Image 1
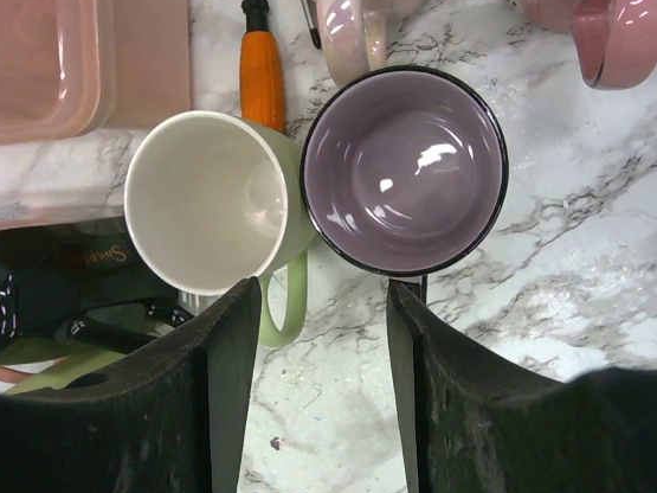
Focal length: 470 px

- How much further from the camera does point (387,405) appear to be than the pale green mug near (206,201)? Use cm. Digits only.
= 4.8
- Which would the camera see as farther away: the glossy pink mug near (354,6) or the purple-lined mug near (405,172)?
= purple-lined mug
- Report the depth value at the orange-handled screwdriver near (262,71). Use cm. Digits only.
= 27.2
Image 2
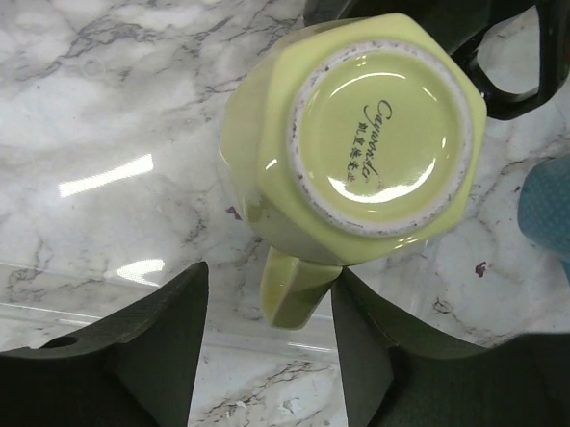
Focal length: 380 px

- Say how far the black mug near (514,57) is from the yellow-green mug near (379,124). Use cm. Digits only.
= 17.6
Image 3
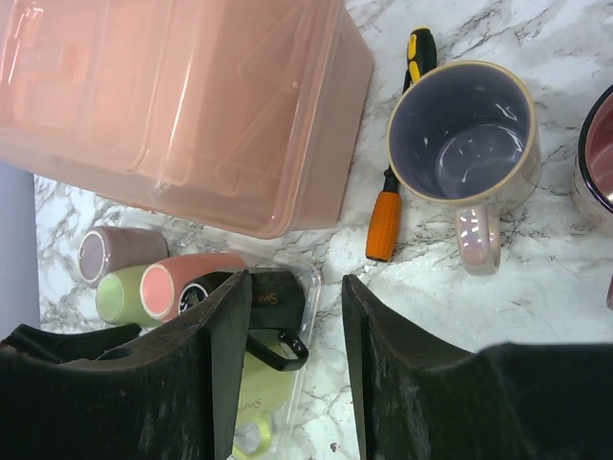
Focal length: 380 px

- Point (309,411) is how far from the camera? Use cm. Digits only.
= 39.9
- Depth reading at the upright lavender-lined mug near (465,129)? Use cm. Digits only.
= 31.1
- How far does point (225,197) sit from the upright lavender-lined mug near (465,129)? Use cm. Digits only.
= 20.4
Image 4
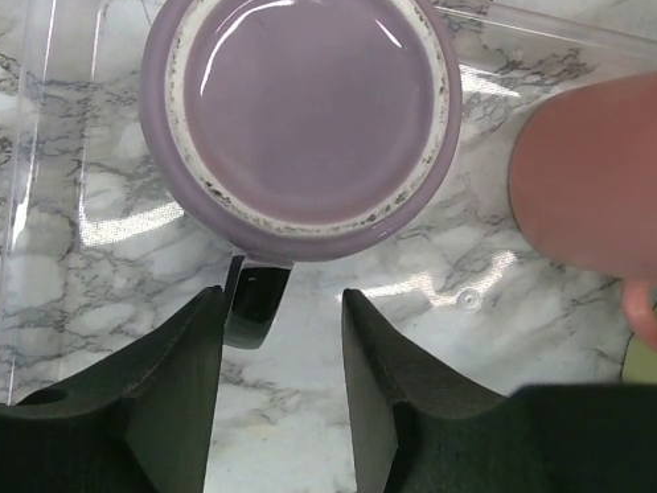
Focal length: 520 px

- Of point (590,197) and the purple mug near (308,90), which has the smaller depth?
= purple mug near (308,90)
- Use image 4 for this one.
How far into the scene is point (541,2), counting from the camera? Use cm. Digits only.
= 22.6
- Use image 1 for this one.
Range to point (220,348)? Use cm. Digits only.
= 10.4
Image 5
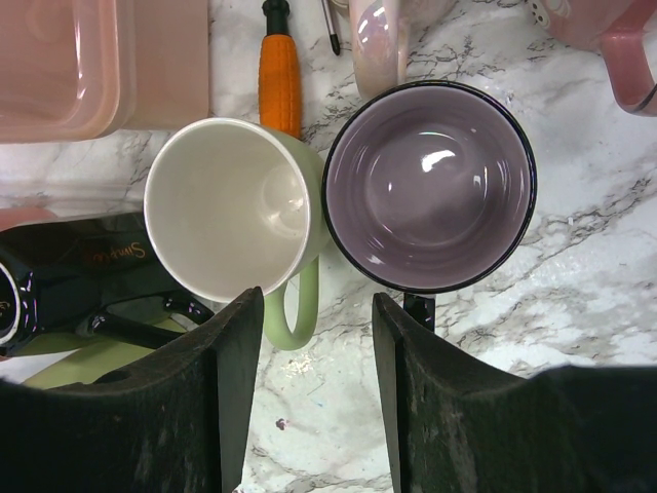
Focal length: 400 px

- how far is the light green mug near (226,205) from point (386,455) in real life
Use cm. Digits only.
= 21.0
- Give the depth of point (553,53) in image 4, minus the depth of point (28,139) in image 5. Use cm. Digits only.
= 5.6
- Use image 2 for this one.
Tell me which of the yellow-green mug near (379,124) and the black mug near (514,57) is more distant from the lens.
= black mug
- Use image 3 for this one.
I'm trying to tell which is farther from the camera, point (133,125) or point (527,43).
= point (527,43)
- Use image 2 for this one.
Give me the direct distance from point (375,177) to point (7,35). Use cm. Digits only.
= 18.5
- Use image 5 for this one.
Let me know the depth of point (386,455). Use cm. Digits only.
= 29.0
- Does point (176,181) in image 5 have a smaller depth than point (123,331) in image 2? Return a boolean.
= false
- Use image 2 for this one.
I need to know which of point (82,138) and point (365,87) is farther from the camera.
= point (82,138)
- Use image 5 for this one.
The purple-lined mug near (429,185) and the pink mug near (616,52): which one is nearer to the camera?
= pink mug
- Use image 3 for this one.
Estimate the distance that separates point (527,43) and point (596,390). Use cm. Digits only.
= 35.8
